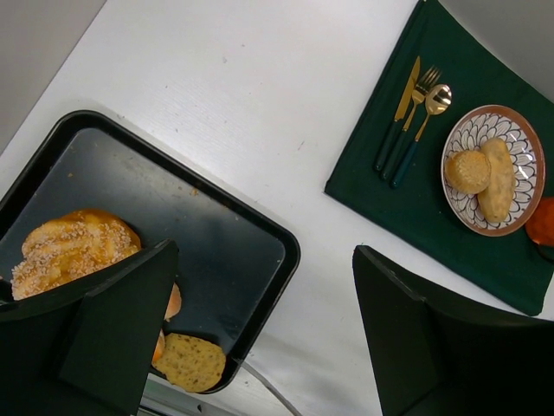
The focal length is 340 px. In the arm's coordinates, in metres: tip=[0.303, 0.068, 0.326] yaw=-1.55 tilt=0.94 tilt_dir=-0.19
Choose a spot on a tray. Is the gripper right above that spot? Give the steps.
Tray: pixel (239, 259)
Going straight down, the gripper lands at: (206, 228)
Offset right in the image: about 0.044 m
Offset up in the image: about -0.043 m
Image right, in the arm's axes = (cos(yaw), sin(yaw)) = (cos(-1.55), sin(-1.55)) = (0.021, -1.000)
Image up, in the arm's axes = (-sin(yaw), cos(yaw)) = (1.000, 0.021)
Move = offset right * image right + offset up * image up = 0.044 * (0.021, -1.000) + (-0.043) * (1.000, 0.021) = (-0.042, -0.045) m
New position = tip + move = (0.303, 0.068) + (-0.042, -0.045) = (0.261, 0.023) m
Length of the move = sqrt((-0.042)^2 + (-0.045)^2) = 0.062 m
Lined up (within 0.02 m)? 0.062 >= 0.02, so no
